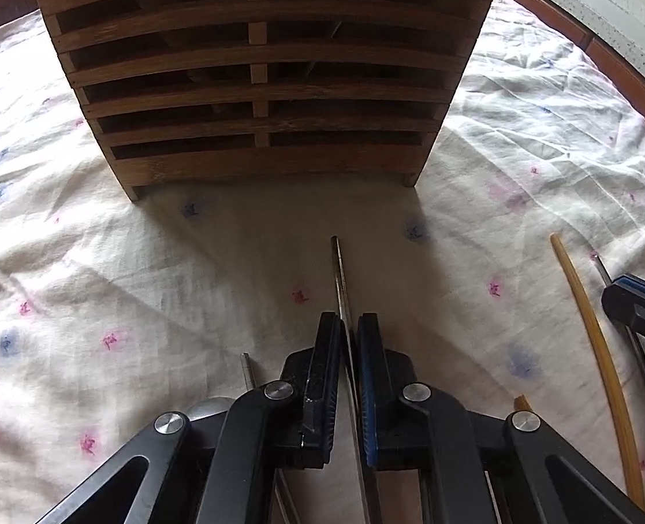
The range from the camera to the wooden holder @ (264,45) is 9 centimeters.
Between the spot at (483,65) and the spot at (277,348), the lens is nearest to the spot at (277,348).
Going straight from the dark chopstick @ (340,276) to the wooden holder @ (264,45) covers 9 centimeters.
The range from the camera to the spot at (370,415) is 7 centimeters.
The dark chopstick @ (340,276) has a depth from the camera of 14 centimeters.
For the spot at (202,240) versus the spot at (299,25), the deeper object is the spot at (202,240).
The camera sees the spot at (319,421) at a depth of 7 centimeters.
